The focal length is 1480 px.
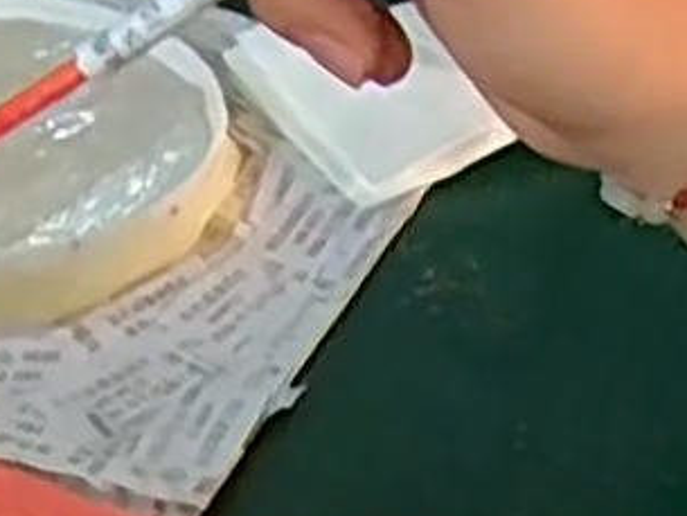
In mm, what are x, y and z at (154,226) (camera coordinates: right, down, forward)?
(-45, -7, 356)

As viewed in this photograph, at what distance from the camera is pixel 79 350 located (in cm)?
33.7

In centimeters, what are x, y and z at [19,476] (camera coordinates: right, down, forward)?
(-6.5, 4.4, 29.7)

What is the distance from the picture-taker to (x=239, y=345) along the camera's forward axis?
34.5cm

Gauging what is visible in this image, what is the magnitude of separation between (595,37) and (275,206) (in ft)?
0.508

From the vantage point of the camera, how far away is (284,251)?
0.374 m

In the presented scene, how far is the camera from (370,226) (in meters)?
0.381

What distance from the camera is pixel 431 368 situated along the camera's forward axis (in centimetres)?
34.9

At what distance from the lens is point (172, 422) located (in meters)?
0.322

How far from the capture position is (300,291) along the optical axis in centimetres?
36.2

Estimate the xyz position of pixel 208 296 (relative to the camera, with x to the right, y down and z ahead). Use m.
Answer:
(-0.032, 0.009, 0.359)

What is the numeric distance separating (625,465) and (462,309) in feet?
0.196

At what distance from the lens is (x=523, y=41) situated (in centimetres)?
24.8

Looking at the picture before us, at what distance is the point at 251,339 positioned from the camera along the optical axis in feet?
1.141
